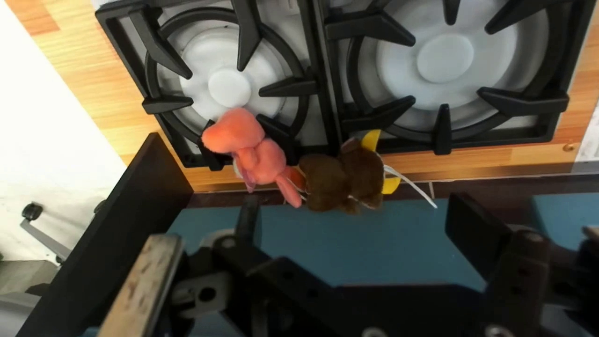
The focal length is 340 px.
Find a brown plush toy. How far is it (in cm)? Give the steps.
Pixel: (327, 180)
Edge pixels: (307, 194), (383, 166)
Apparent span = sqrt((383 - 307)^2 + (194 - 166)^2) = 81 px
Actual span ≈ 5.8 cm
Distance from the camera = focal length * actual span / apparent span = 340 * 5.8 / 81 = 24.3 cm
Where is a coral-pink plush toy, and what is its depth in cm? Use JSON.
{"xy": [269, 161], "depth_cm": 23.8}
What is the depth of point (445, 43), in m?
0.19
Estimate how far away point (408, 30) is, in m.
0.19
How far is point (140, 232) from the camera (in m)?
0.28
